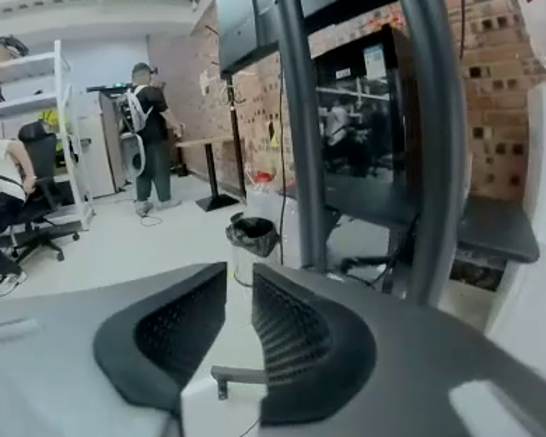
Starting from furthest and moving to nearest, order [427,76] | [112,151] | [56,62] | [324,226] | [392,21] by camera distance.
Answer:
[112,151] > [56,62] > [392,21] > [324,226] > [427,76]

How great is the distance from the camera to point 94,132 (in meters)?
2.444

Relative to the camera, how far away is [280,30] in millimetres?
269

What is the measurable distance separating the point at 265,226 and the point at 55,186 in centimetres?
176.1

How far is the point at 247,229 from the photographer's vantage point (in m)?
1.129

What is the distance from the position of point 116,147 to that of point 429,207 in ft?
14.617

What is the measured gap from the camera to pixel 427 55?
160 millimetres

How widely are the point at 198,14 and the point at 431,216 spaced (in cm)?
330.5

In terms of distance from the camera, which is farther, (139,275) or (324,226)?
(139,275)

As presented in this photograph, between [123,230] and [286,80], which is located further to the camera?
[123,230]

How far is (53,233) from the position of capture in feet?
4.270

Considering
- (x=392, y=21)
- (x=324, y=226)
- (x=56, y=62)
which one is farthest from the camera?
(x=56, y=62)

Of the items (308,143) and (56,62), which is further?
(56,62)

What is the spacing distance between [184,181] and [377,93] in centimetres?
355.5

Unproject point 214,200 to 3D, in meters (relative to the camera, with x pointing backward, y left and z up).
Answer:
(-2.226, 0.623, 0.176)

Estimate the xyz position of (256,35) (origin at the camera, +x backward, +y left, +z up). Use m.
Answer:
(-0.423, 0.030, 0.476)

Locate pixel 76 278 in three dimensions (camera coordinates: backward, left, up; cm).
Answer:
(-103.0, 119.5, -45.5)

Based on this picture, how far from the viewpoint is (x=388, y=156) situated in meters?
0.639

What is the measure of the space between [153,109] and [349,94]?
196.1cm

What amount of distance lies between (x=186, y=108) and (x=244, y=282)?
10.614 ft

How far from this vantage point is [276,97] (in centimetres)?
140.6

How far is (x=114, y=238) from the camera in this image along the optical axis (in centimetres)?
156.0

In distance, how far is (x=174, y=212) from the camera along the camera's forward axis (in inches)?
83.74
